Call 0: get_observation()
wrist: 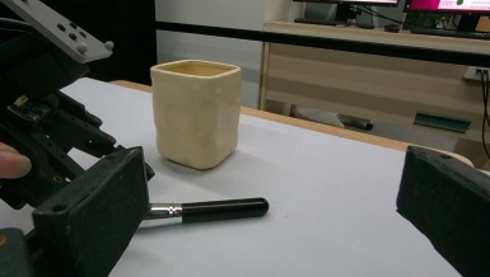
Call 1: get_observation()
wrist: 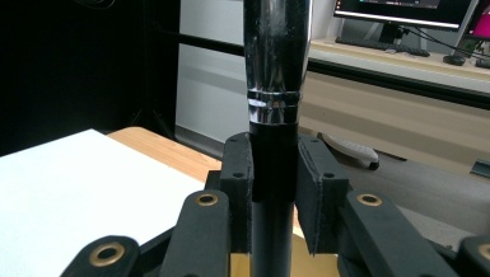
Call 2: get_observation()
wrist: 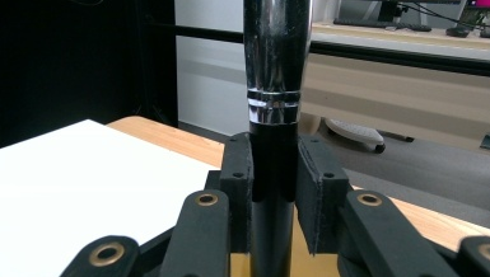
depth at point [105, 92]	134.1 centimeters
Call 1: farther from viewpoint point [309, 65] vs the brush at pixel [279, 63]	point [309, 65]
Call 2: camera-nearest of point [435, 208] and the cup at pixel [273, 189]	the cup at pixel [273, 189]
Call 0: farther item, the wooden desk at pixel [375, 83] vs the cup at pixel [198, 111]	the wooden desk
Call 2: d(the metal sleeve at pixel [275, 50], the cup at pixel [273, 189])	4.3 centimeters
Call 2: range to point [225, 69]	152.7 centimeters
